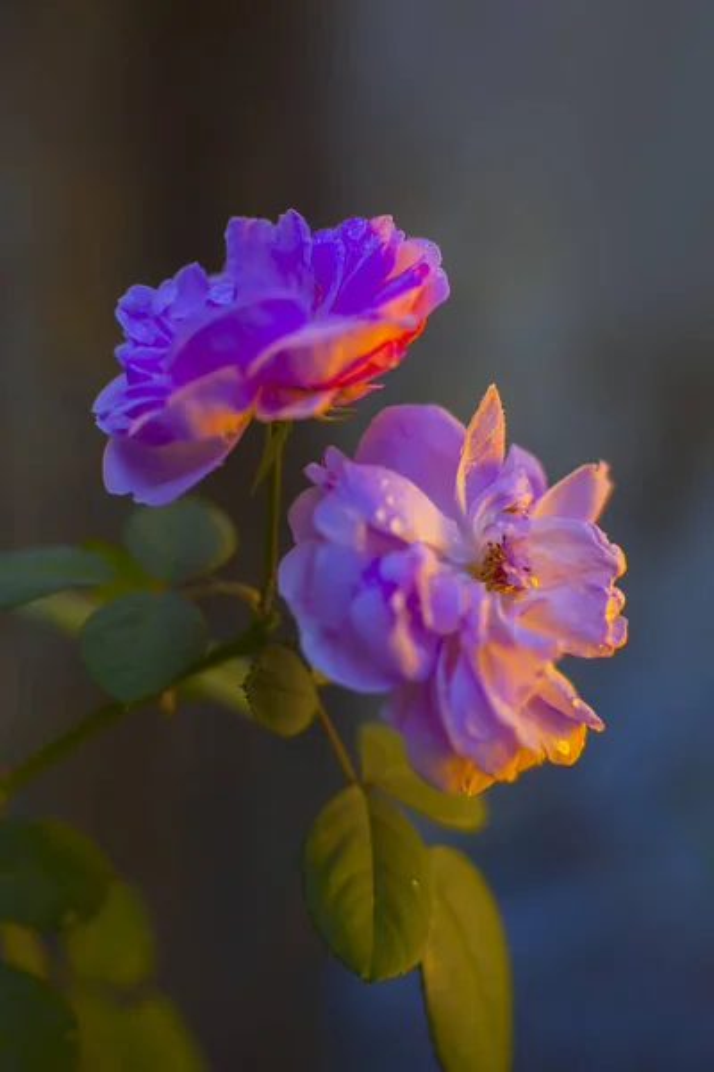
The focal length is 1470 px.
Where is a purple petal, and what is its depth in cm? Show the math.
Position in the image: (332, 351)
Edge pixels: (250, 372), (413, 329)
Size in the image = √((413 − 250)² + (372 − 329)²) = 169 px
Real size ≈ 2.6 cm
Distance = focal length × real size / size in the image = 1470 × 2.6 / 169 = 22.6 cm
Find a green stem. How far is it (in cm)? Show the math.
Position in the image: (272, 526)
Edge pixels: (266, 613), (277, 429)
Size in the image = √((277 − 266)² + (613 − 429)²) = 184 px
Real size ≈ 3.4 cm
Distance = focal length × real size / size in the image = 1470 × 3.4 / 184 = 27.2 cm
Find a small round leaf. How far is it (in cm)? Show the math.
Position in the image: (368, 885)
Edge pixels: (348, 787), (388, 978)
Size in the image = √((388 − 348)² + (978 − 787)²) = 195 px
Real size ≈ 3.5 cm
Distance = focal length × real size / size in the image = 1470 × 3.5 / 195 = 26.4 cm
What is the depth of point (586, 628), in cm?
24.7
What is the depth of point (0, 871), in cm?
28.8
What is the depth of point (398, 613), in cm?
22.9
